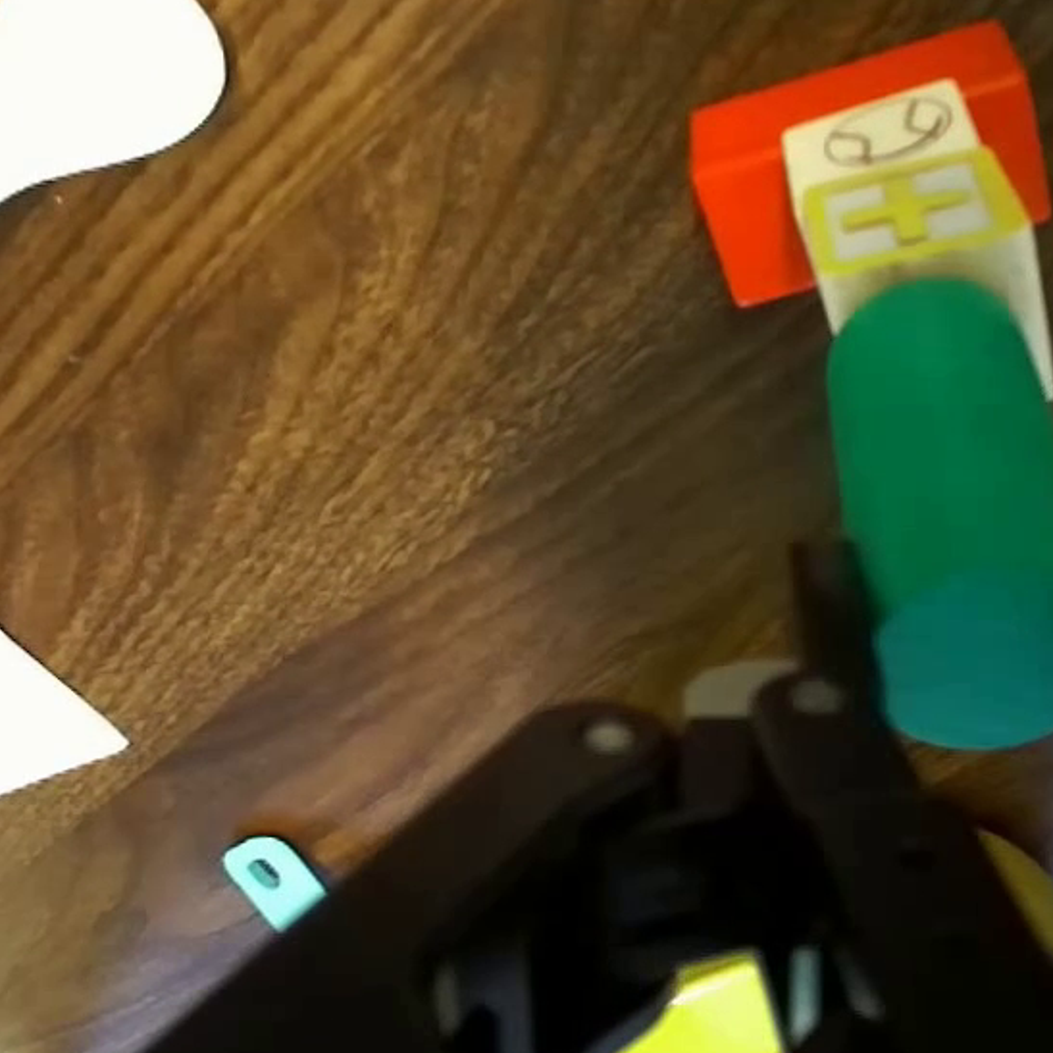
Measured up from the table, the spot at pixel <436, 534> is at 0.0 centimetres.
